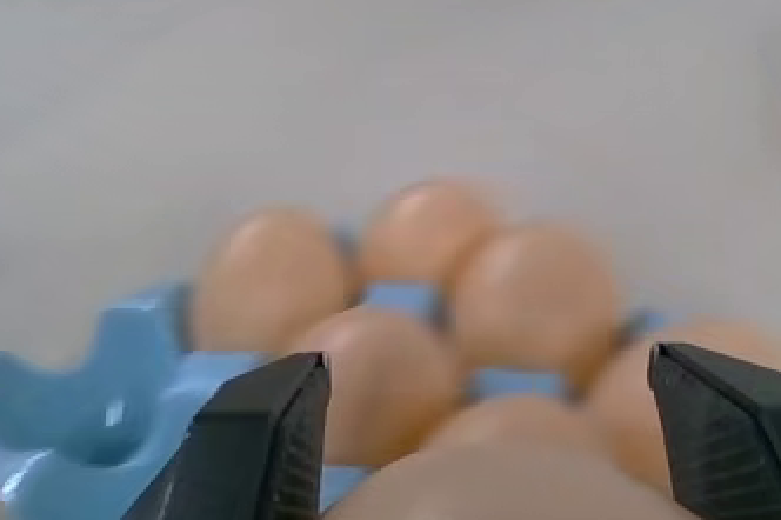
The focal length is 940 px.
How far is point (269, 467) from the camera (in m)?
0.070
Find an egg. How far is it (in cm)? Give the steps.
Position in the image: (276, 276)
Endpoints: (190, 328), (336, 238)
Size in pixels = √((336 - 190)² + (328 - 238)²) = 172 px
Real size ≈ 4.2 cm
Distance from the camera = focal length × real size / size in pixels = 940 × 4.2 / 172 = 23.0 cm
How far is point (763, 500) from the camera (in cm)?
7.2
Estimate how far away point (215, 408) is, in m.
0.077
